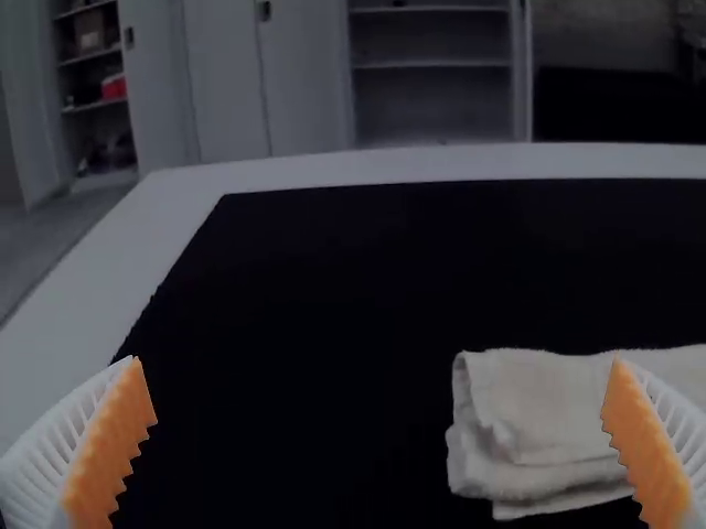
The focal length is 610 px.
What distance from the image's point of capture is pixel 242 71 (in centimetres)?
338.8

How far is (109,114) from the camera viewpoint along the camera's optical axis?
377.9cm

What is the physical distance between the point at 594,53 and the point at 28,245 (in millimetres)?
3877

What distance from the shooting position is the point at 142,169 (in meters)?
3.226

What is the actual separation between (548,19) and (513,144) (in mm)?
3193

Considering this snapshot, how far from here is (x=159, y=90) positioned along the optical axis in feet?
10.617

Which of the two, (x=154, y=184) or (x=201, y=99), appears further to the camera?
(x=201, y=99)

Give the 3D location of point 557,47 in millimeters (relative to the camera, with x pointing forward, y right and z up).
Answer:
(3819, 1204, 1590)

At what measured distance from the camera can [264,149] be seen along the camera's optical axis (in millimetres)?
3612

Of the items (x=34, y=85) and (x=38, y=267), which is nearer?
(x=38, y=267)

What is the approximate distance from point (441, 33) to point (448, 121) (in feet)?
1.967

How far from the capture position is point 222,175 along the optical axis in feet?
3.348

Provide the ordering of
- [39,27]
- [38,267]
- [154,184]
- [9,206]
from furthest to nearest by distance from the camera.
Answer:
[9,206] > [39,27] > [38,267] > [154,184]

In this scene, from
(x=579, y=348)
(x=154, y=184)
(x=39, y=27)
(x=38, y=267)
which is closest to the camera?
(x=579, y=348)

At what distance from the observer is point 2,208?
11.634 ft

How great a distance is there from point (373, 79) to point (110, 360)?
3.511 meters

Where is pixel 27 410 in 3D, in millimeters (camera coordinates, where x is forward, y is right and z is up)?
(435, -317, -120)

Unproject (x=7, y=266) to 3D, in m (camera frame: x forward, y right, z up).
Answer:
(2.620, -2.002, 0.050)

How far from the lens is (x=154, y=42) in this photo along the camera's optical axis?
10.125 ft

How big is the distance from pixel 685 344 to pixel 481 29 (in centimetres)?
348.2

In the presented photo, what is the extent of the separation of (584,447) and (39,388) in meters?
0.458

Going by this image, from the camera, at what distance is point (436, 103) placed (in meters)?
3.785

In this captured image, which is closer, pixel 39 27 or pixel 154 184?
pixel 154 184
